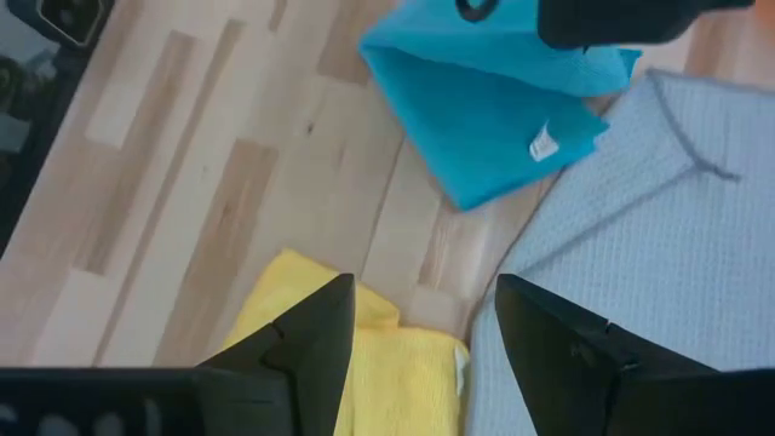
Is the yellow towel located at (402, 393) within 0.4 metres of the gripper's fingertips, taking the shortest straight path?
yes
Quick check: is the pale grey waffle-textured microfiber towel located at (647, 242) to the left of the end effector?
no
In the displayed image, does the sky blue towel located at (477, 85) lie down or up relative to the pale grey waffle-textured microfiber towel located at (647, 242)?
up
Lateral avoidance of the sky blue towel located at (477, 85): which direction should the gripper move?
left
